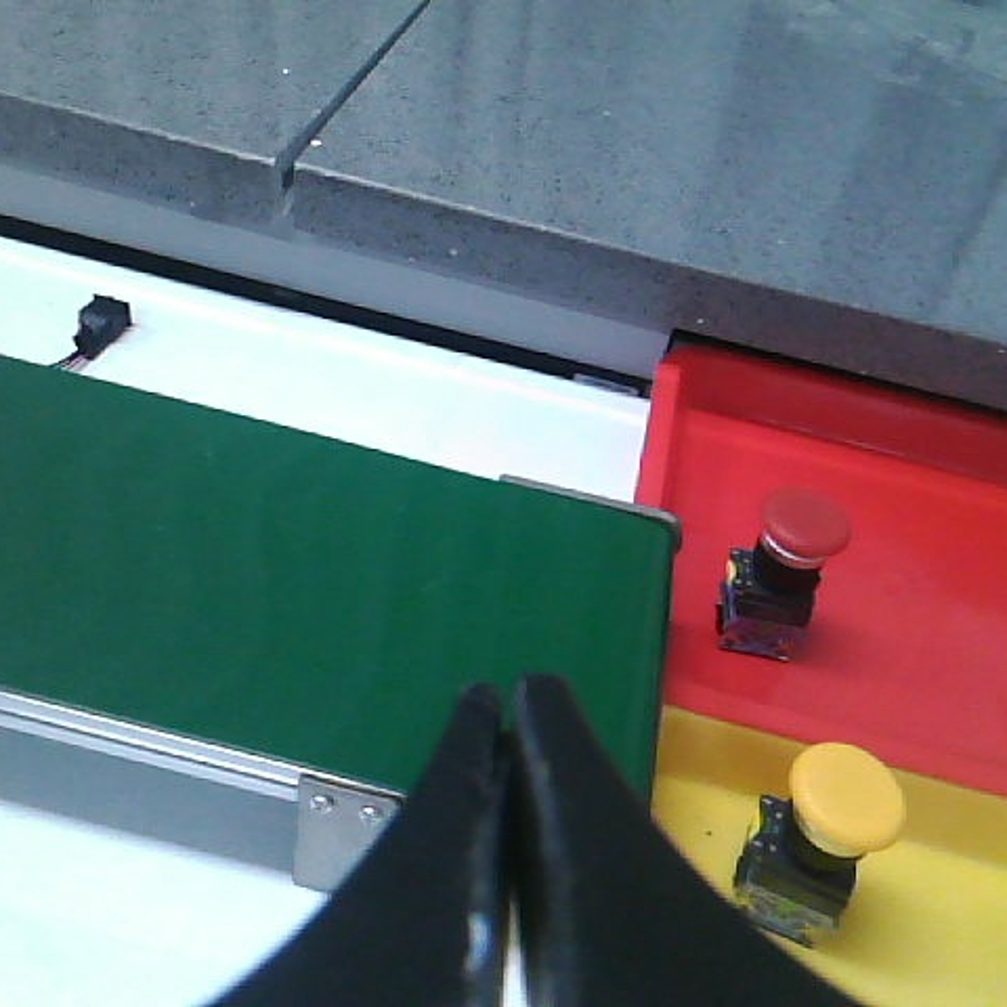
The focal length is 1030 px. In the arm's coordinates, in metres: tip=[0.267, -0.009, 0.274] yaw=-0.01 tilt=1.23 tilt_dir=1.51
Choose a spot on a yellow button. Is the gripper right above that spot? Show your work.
Yellow button: pixel (848, 798)
Going straight down, the gripper lands: below the image
Gap right in the image ≈ 0.132 m
Gap up in the image ≈ 0.121 m
Image right, in the arm's axes = (cos(yaw), sin(yaw)) = (cos(-0.01), sin(-0.01)) = (1.000, -0.010)
Image up, in the arm's axes = (-sin(yaw), cos(yaw)) = (0.010, 1.000)
Move = gap right * image right + gap up * image up = 0.132 * (1.000, -0.010) + 0.121 * (0.010, 1.000) = (0.133, 0.120) m
Goal = tip + move = (0.267, -0.009) + (0.133, 0.120) = (0.400, 0.111) m
Distance to move = sqrt(0.133^2 + 0.120^2) = 0.179 m
Lined up (within 0.02 m)? 0.179 >= 0.02, so no
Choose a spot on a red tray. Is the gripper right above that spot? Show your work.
Red tray: pixel (993, 645)
Going straight down, the gripper lands: below the image
Gap right in the image ≈ 0.264 m
Gap up in the image ≈ 0.261 m
Image right, in the arm's axes = (cos(yaw), sin(yaw)) = (cos(-0.01), sin(-0.01)) = (1.000, -0.010)
Image up, in the arm's axes = (-sin(yaw), cos(yaw)) = (0.010, 1.000)
Move = gap right * image right + gap up * image up = 0.264 * (1.000, -0.010) + 0.261 * (0.010, 1.000) = (0.267, 0.258) m
Goal = tip + move = (0.267, -0.009) + (0.267, 0.258) = (0.534, 0.249) m
Distance to move = sqrt(0.267^2 + 0.258^2) = 0.371 m
Lined up (within 0.02 m)? 0.371 >= 0.02, so no
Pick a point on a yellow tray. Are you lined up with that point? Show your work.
Yellow tray: pixel (1001, 903)
Going straight down, the gripper lands: below the image
Gap right in the image ≈ 0.221 m
Gap up in the image ≈ 0.131 m
Image right, in the arm's axes = (cos(yaw), sin(yaw)) = (cos(-0.01), sin(-0.01)) = (1.000, -0.010)
Image up, in the arm's axes = (-sin(yaw), cos(yaw)) = (0.010, 1.000)
Move = gap right * image right + gap up * image up = 0.221 * (1.000, -0.010) + 0.131 * (0.010, 1.000) = (0.222, 0.129) m
Goal = tip + move = (0.267, -0.009) + (0.222, 0.129) = (0.489, 0.120) m
Distance to move = sqrt(0.222^2 + 0.129^2) = 0.257 m
Lined up (within 0.02 m)? 0.257 >= 0.02, so no
